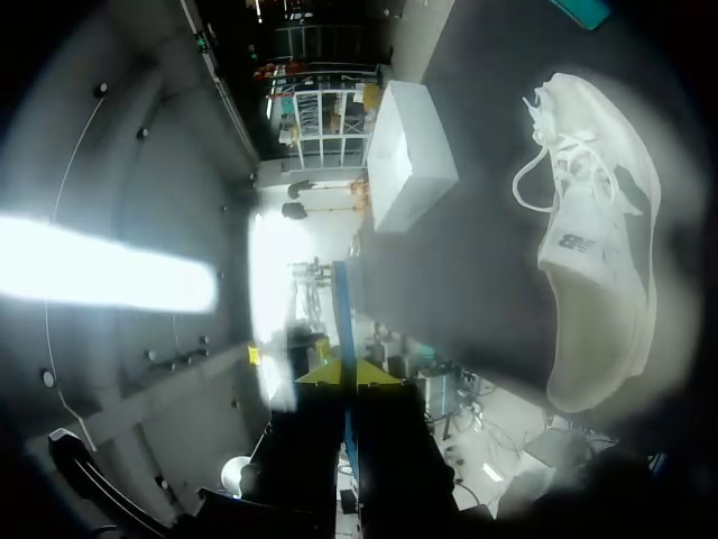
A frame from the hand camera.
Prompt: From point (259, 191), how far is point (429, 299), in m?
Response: They're about 5.159 m apart.

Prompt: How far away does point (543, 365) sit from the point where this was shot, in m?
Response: Point (543, 365) sits about 0.212 m away.

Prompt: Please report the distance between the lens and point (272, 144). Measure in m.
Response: Depth: 4.800 m.

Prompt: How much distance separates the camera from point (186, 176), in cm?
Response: I'd estimate 278.6 cm.

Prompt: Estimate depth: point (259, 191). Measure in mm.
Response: That's 4845 mm.

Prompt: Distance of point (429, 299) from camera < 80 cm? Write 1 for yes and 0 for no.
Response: 1

